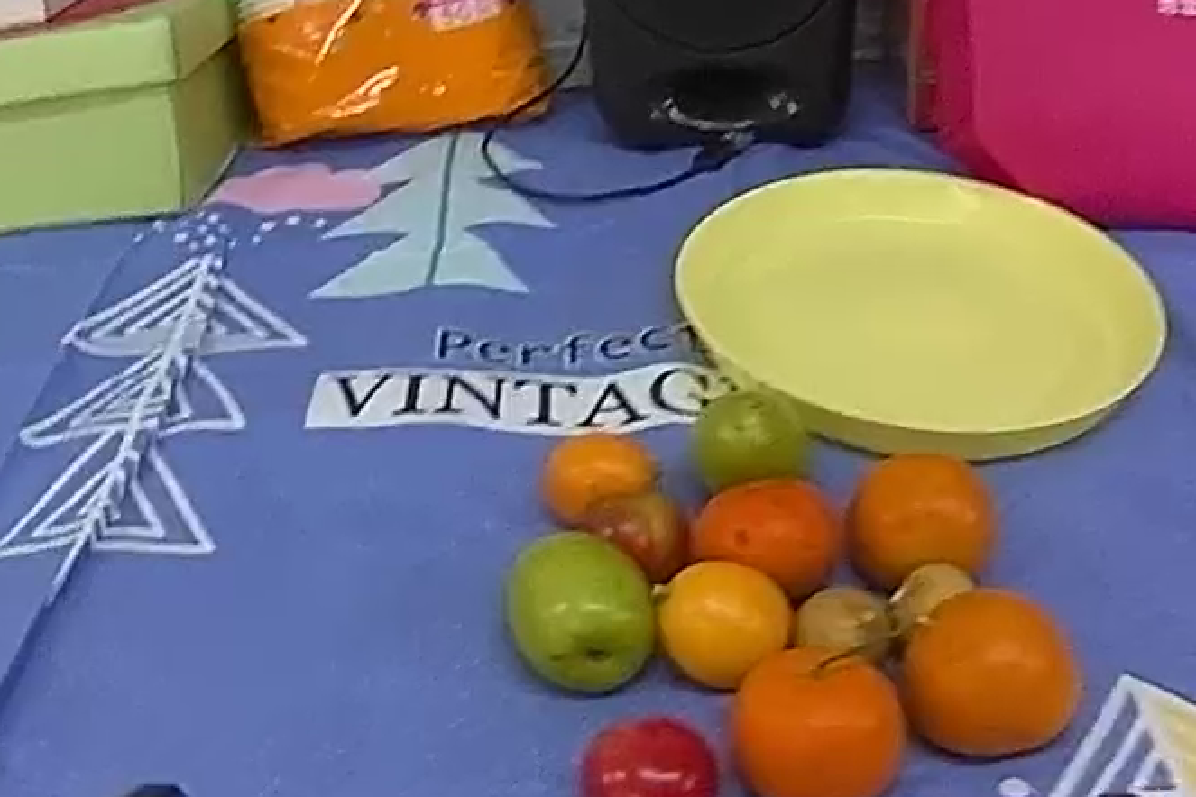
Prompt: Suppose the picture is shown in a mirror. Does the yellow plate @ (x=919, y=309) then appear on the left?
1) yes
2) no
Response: 1

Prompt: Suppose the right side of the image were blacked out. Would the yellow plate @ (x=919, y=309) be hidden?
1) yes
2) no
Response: 1

